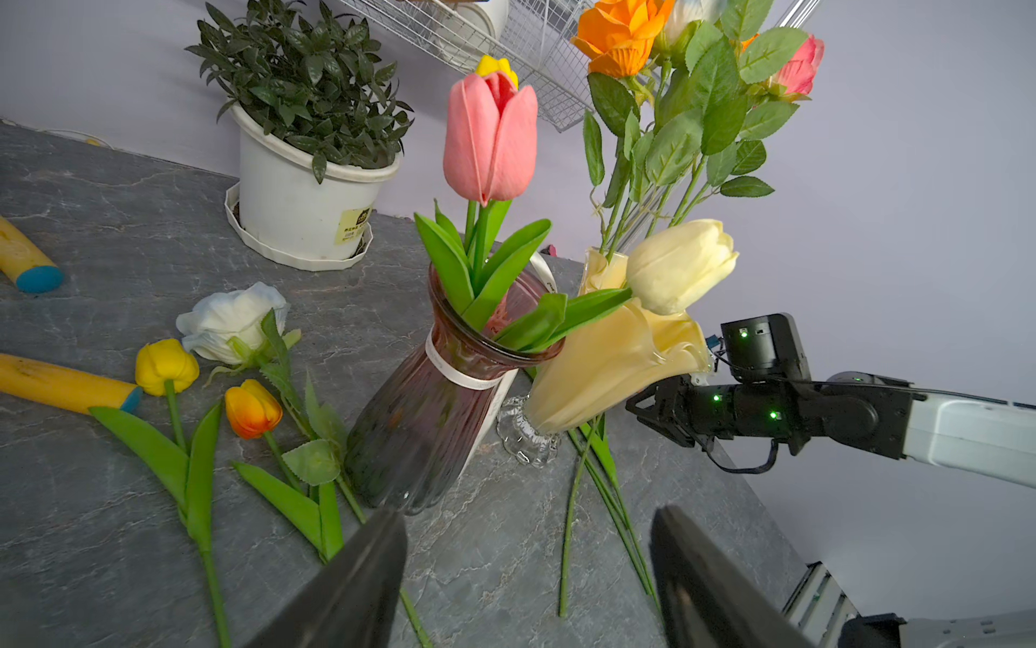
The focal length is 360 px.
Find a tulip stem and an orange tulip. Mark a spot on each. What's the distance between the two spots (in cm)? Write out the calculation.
Tulip stem: at (170, 390), depth ≈ 27.6 cm
Orange tulip: at (620, 25), depth ≈ 26.7 cm
Gap across the image ≈ 42.4 cm
Depth gap = 27.6 - 26.7 = 0.9 cm
Straight-line distance = √(gap across the image² + depth gap²) = √(42.4² + 0.9²) = 42.4 cm
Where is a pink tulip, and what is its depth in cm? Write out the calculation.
Position in the image: (491, 120)
Edge pixels: (446, 134), (536, 143)
Size in pixels = √((536 - 446)² + (143 - 134)²) = 90 px
True size ≈ 3.5 cm
Depth = focal length · true size / size in pixels = 360 · 3.5 / 90 = 14.0 cm
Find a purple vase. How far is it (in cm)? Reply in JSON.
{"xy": [411, 439], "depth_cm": 27.2}
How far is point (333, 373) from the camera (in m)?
0.377
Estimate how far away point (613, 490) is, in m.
0.477
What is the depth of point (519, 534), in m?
0.370
